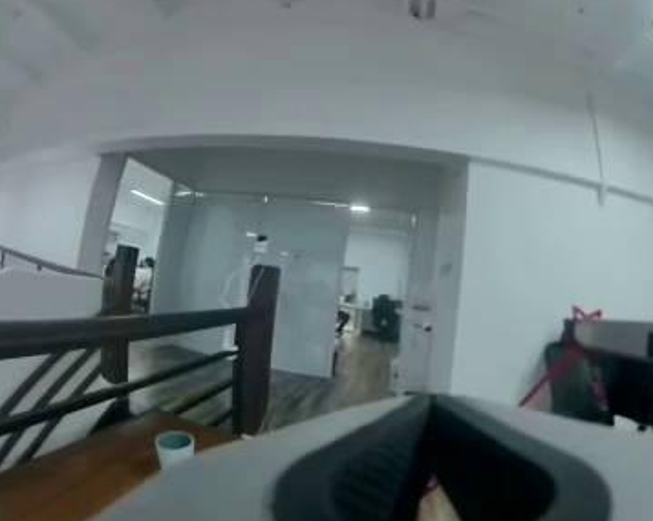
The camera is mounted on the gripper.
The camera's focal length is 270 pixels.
- The spot at 308,346 vs the spot at 333,401: is the first one farther from the camera? Write 1 for yes and 0 for no.
- 1
- Between the spot at 308,346 and the spot at 253,143, how far is it (feet)?
- 9.4 feet
- Camera-to-spot at 253,143 range (feet)?
- 7.3 feet
- The spot at 282,339 is how far from the spot at 277,222 (feet)?
- 5.7 feet
- Which has the larger distance to the camera, the spot at 277,222 or the spot at 503,399?
- the spot at 277,222
- Camera-to-spot at 282,339 range (feet)?
- 13.6 feet
- Say the depth of the spot at 386,85. Report lengths in feet.
- 6.1 feet
- Please give distance of the spot at 503,399 from the spot at 333,401. Report lengths in feet.
- 6.6 feet
